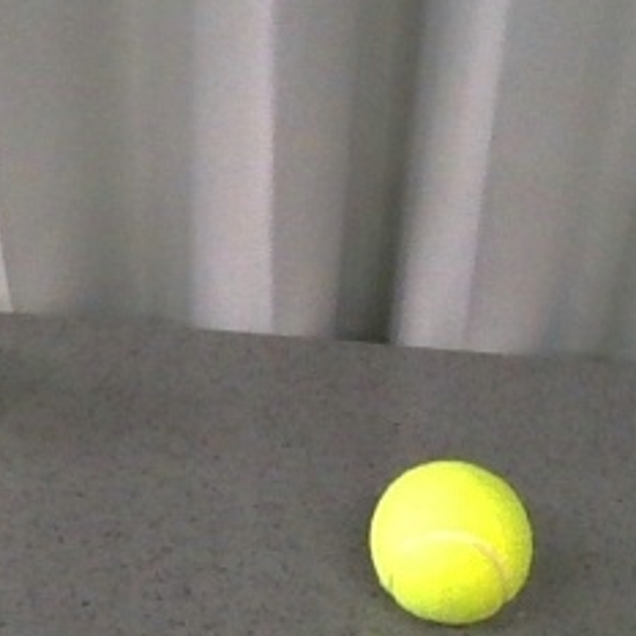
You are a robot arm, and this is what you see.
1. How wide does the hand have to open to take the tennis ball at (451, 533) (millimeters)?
67
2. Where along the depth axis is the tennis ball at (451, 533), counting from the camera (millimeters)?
444
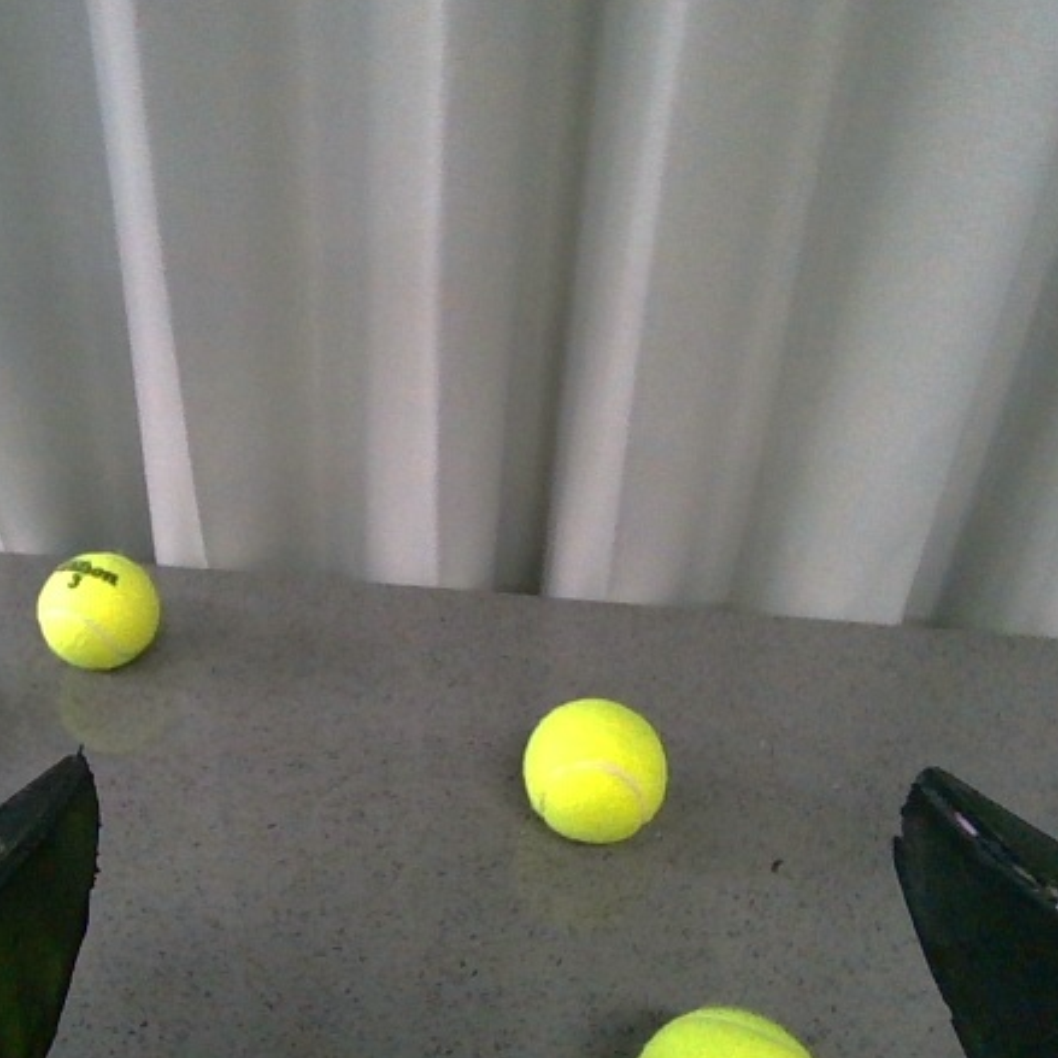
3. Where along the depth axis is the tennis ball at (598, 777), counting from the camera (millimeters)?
441
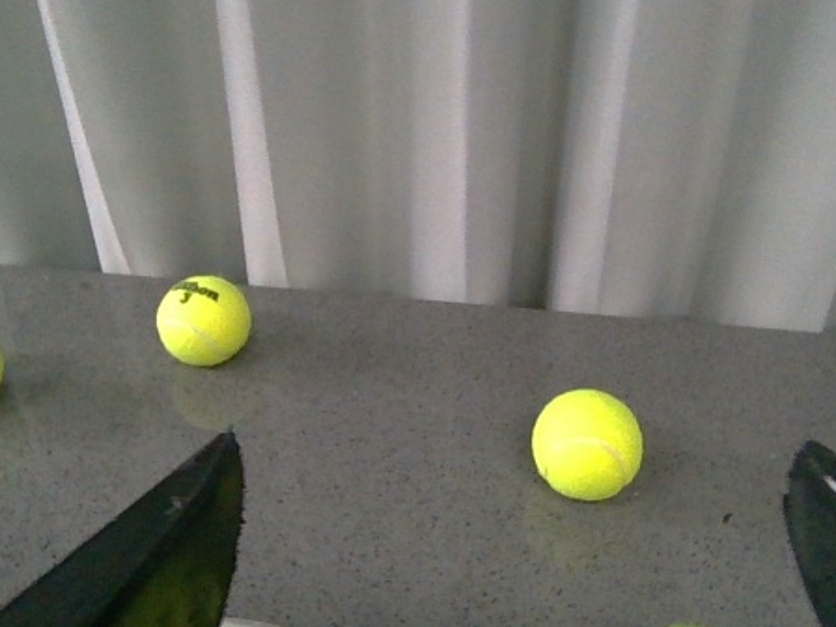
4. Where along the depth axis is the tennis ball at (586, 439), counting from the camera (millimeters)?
443
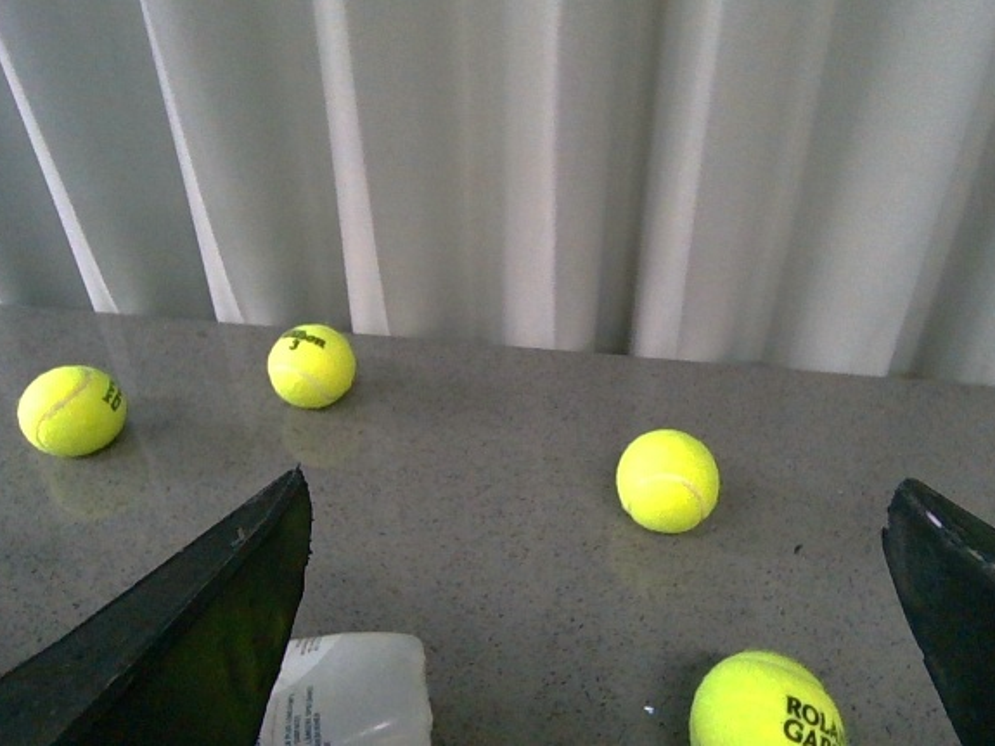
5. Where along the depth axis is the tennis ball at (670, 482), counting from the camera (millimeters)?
441
